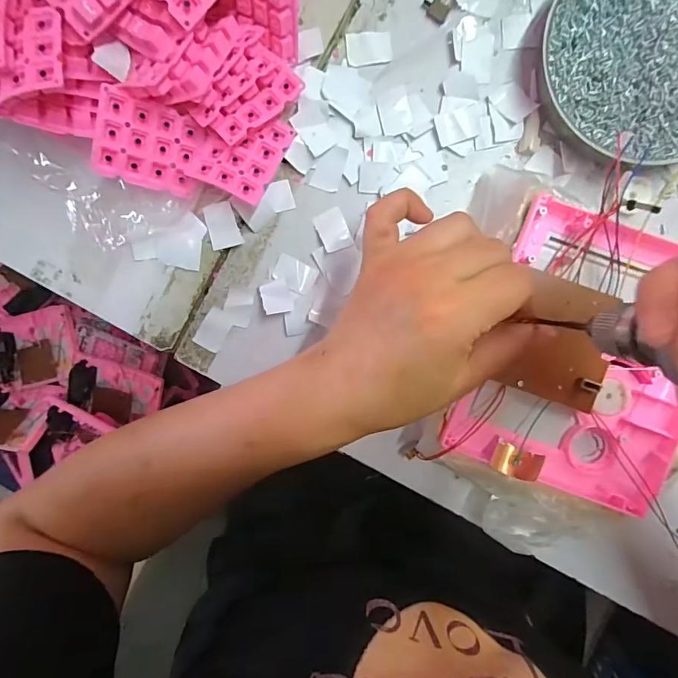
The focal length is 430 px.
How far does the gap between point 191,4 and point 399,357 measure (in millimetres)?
222

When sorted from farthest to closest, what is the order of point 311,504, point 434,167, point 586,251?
point 311,504 → point 434,167 → point 586,251

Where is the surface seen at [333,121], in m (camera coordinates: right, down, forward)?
(-0.004, -0.146, 0.286)

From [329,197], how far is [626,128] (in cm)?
19.8

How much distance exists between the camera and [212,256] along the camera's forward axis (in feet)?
0.969

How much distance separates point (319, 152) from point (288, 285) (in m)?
0.092

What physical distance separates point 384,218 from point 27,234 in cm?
25.4

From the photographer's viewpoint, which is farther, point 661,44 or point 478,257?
point 661,44

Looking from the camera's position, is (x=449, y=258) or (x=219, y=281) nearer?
(x=449, y=258)

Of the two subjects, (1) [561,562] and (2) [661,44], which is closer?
(2) [661,44]

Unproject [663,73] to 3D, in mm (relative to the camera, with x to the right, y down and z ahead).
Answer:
(205, -168, 269)

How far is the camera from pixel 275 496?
1.188ft

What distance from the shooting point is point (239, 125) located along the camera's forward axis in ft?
0.865

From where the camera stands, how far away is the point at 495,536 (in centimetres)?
28.3

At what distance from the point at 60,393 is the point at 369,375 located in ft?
2.607

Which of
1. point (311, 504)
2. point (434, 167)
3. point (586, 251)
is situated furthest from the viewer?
point (311, 504)

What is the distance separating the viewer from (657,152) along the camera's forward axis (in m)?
0.274

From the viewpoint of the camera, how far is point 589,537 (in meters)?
0.306

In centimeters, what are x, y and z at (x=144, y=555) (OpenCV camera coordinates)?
(-12.1, 13.5, 27.2)

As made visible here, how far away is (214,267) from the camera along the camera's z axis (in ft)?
0.983

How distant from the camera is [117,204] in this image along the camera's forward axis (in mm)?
277

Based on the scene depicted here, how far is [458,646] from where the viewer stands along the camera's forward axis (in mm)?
228

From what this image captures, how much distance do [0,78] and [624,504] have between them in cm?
42.2
